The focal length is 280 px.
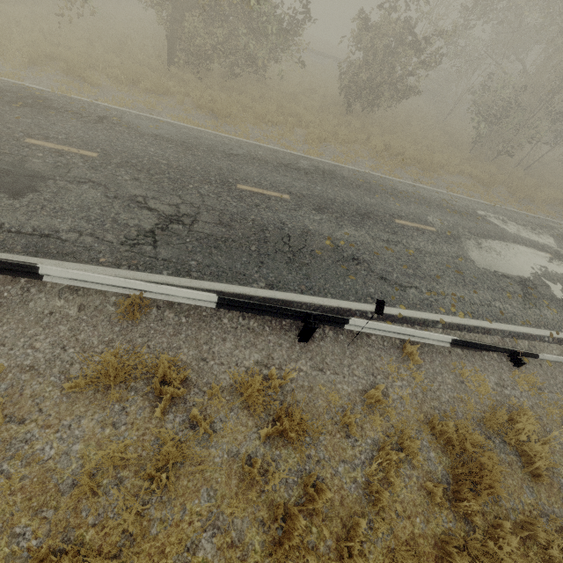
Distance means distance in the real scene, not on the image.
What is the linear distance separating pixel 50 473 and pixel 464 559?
5034 mm

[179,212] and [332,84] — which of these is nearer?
[179,212]

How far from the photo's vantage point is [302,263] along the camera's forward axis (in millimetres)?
6391

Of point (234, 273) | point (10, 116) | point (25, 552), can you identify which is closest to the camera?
point (25, 552)

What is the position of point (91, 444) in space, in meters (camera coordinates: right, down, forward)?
(-2.32, 1.98, 3.42)

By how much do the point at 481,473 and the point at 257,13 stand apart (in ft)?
58.6

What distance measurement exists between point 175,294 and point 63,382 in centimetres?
183

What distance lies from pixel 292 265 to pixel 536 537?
18.7 feet

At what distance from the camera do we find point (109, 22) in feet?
55.2

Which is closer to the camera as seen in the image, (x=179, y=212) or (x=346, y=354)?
(x=346, y=354)

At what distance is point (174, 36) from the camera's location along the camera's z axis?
12578 mm

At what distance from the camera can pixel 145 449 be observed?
3.20m

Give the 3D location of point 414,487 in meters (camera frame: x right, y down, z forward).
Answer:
(1.92, 2.97, 4.06)

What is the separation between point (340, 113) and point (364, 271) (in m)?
13.8

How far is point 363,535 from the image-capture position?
358cm

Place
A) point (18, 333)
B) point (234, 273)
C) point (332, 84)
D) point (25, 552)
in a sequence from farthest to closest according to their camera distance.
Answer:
point (332, 84) > point (234, 273) > point (18, 333) > point (25, 552)

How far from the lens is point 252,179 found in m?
8.23

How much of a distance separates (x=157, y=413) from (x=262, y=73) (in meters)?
17.4

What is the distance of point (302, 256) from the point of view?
6.55 meters

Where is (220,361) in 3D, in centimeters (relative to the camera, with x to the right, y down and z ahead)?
(-99, 130, 455)

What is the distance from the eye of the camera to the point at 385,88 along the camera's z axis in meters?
15.2

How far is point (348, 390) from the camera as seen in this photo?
4816mm

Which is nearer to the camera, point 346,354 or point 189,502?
point 189,502
